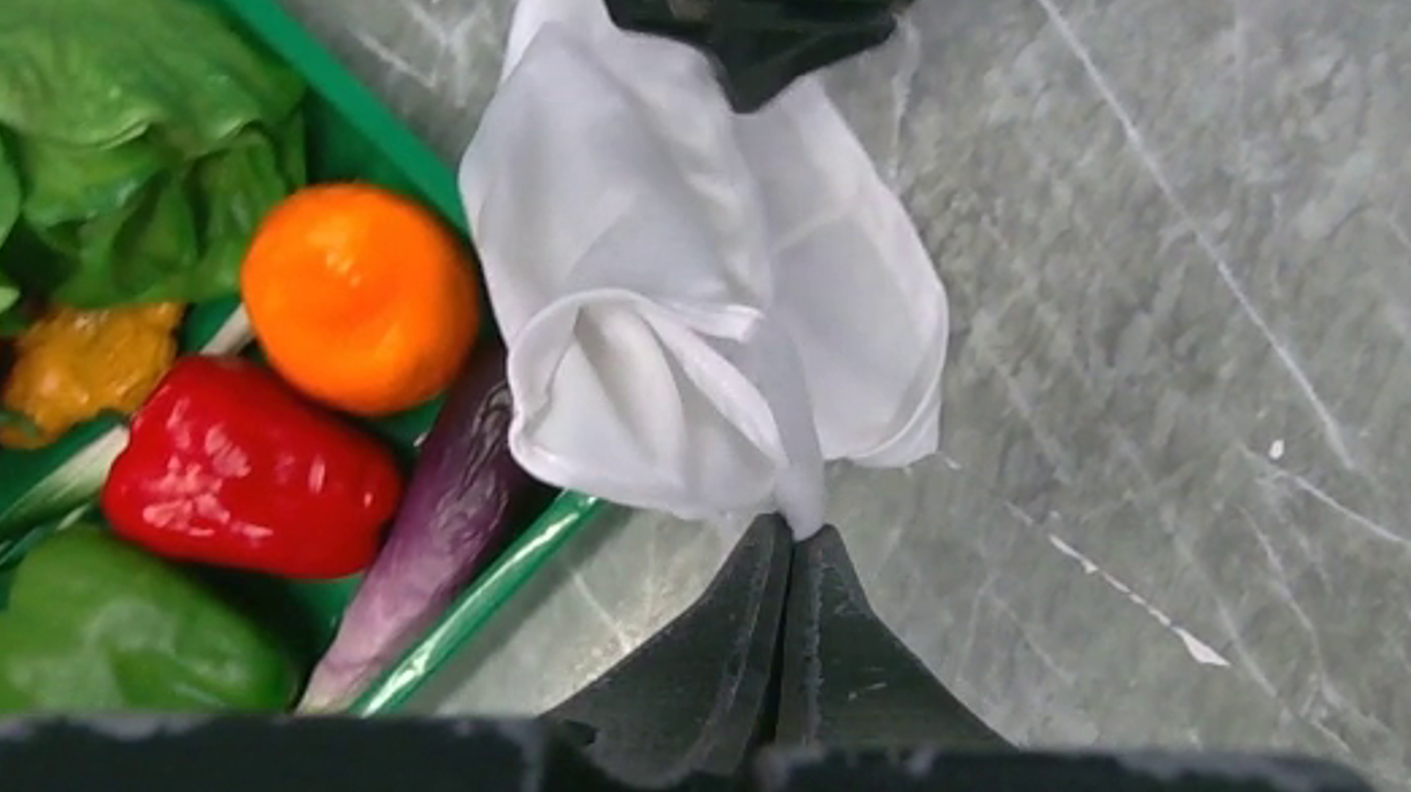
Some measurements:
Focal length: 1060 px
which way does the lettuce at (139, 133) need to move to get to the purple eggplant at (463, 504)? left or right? right
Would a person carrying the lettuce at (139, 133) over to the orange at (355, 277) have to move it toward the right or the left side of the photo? right
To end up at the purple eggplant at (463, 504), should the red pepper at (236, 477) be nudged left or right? right
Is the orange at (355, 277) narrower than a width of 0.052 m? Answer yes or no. no
